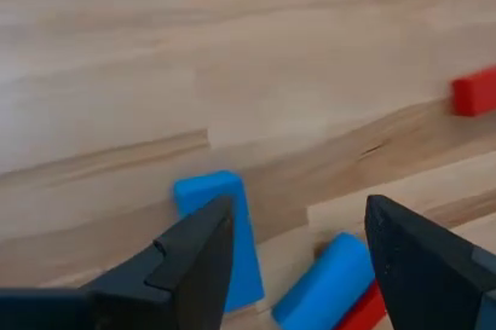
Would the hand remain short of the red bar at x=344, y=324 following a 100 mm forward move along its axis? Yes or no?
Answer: no
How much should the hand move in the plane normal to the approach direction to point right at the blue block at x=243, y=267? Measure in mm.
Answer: left: 24 and down: 66
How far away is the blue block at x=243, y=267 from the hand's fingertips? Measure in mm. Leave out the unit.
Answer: 95
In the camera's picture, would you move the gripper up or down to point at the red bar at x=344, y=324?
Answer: down
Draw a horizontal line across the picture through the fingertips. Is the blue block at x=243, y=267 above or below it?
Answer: below
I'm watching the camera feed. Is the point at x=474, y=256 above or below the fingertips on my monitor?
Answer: below
